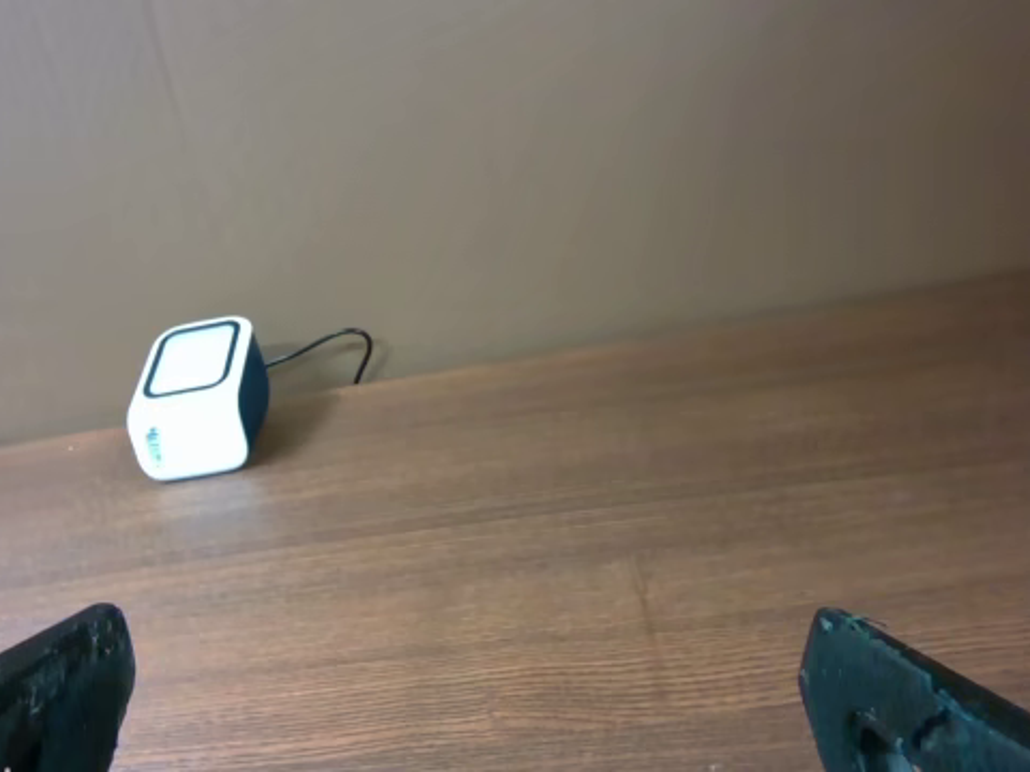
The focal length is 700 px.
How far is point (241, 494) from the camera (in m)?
0.509
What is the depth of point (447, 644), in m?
0.343
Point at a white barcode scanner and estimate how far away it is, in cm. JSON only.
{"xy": [200, 404], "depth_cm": 52.2}
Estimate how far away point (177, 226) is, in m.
0.600
